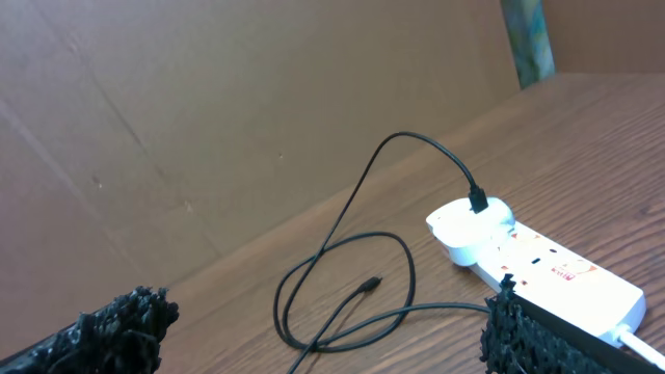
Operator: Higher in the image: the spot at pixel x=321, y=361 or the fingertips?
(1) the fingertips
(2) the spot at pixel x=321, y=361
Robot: (1) the fingertips
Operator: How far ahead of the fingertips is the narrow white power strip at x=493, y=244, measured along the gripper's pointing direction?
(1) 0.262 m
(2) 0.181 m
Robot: (2) 0.181 m
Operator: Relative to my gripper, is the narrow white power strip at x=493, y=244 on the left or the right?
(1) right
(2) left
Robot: (1) right
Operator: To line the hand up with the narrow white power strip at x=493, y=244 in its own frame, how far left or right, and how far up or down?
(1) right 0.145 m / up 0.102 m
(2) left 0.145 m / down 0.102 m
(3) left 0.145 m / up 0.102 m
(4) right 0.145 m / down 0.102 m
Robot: (4) right 0.145 m / down 0.102 m
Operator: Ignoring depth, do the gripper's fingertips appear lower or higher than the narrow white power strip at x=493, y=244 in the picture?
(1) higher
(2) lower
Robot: (2) lower
